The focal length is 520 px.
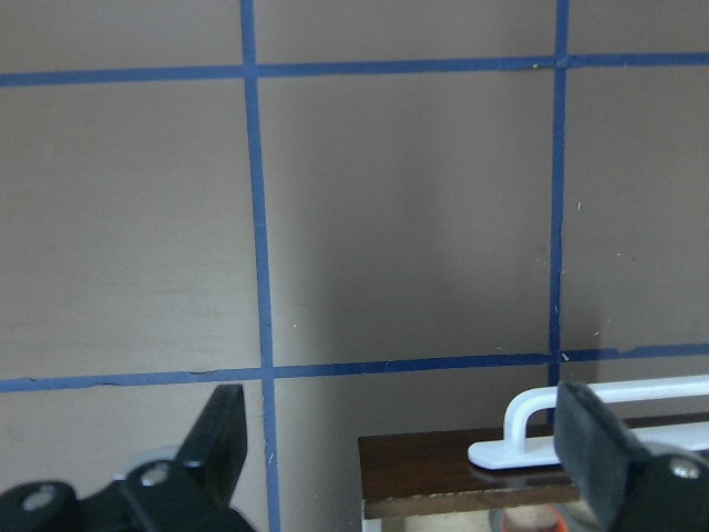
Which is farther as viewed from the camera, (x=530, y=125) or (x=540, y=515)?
(x=530, y=125)

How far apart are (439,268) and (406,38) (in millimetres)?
182

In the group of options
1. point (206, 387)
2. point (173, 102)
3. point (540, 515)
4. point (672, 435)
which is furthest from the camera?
point (206, 387)

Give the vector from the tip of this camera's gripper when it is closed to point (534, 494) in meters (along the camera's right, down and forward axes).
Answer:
(0.070, 0.071, 0.086)

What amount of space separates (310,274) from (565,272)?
21.0cm

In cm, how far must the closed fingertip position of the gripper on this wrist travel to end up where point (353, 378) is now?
27.8

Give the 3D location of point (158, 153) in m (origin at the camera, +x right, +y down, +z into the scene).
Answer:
(-0.159, -0.086, 0.403)

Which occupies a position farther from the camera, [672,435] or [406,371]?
[406,371]

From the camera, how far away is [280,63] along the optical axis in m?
0.40

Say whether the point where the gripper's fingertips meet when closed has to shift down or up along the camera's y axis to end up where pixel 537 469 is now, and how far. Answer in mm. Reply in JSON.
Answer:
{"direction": "down", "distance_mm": 65}

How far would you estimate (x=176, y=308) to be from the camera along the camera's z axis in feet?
1.37

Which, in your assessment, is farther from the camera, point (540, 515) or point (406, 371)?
point (406, 371)

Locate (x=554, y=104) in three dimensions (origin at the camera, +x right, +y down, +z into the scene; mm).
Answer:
(152, -127, 412)

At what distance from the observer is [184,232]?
1.348 feet

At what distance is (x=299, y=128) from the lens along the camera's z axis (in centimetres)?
40.5

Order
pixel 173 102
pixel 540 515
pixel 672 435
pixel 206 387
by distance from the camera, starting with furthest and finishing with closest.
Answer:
pixel 206 387
pixel 173 102
pixel 540 515
pixel 672 435

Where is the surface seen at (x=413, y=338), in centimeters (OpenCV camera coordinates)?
(4.2, 6.1, 42.9)

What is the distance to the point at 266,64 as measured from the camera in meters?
0.40

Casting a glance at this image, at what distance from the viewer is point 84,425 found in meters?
0.42

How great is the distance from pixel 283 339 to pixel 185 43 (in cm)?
24.2

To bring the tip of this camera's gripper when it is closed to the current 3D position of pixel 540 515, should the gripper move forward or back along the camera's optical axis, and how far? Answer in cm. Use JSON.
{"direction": "forward", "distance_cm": 15.9}

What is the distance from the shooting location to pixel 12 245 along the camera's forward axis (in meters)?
0.41

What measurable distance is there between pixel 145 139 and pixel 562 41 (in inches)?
13.16

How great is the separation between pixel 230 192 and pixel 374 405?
0.21 m

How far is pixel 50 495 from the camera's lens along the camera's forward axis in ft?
0.30

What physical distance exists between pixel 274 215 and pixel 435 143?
141mm

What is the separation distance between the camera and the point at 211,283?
417mm
